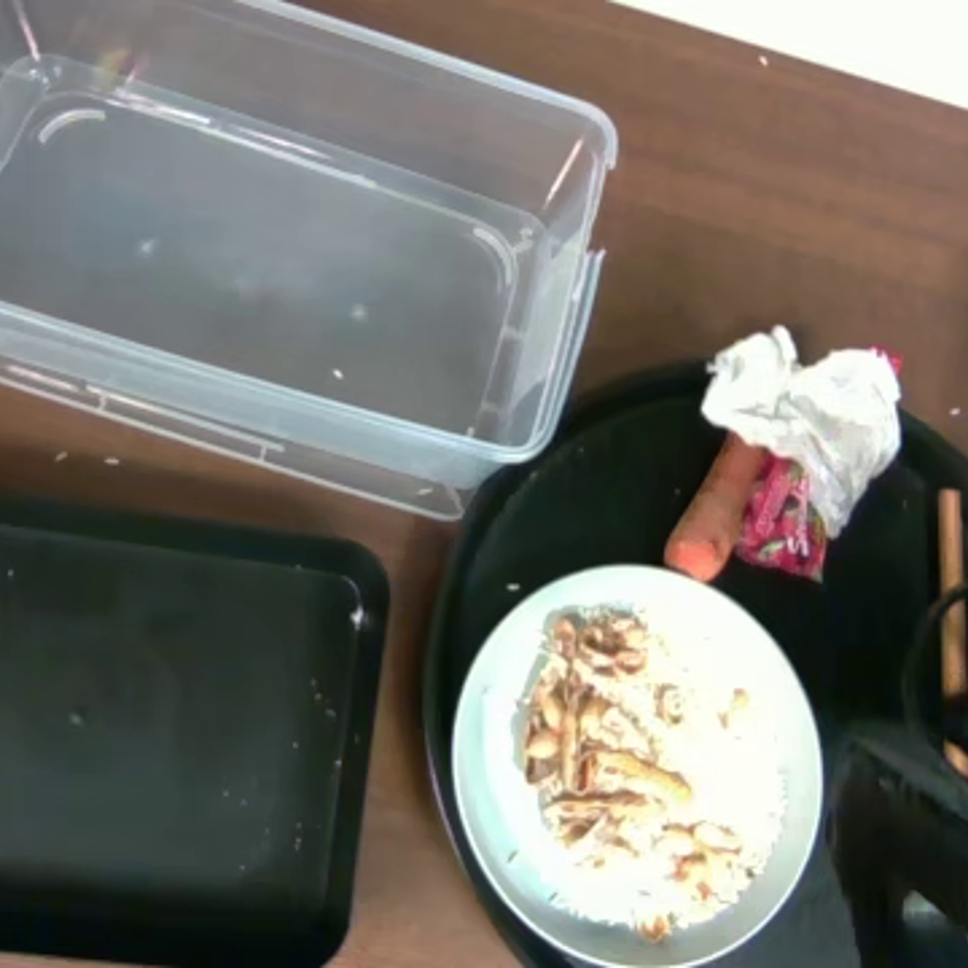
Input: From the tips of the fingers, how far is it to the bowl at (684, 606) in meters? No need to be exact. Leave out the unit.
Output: 0.38
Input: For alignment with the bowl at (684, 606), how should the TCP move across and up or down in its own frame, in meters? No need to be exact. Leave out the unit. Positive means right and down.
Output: 0.14, 0.18
